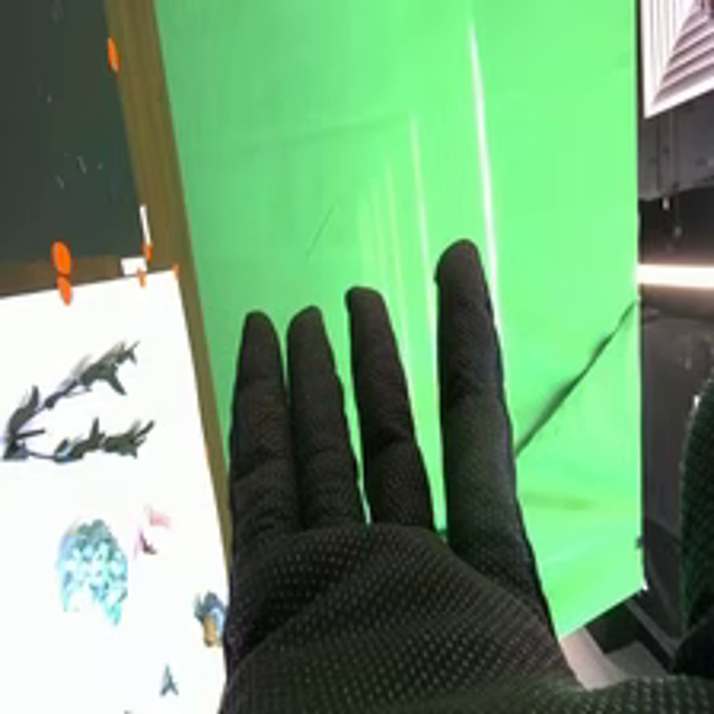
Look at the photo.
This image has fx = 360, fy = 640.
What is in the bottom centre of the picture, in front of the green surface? It is a hand in a black glove with its fingers pointing up.
The small pink flower at (x=154, y=530) is how far from the camera? I need it in inches. 16.0
How far is point (x=524, y=444) from me, looking through this camera? I need it in inches. 31.4
Which of point (x=390, y=282) and point (x=167, y=594) is the camera farther from? point (x=390, y=282)
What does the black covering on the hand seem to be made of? Textured, dotted fabric
So how far away from us is point (x=109, y=508) in this picture? I need it in inches. 13.8
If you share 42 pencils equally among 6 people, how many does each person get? Each person gets 7 pencils.
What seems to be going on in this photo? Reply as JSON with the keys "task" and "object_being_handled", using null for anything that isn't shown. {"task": "holding an open hand up in front of a green surface", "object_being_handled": null}
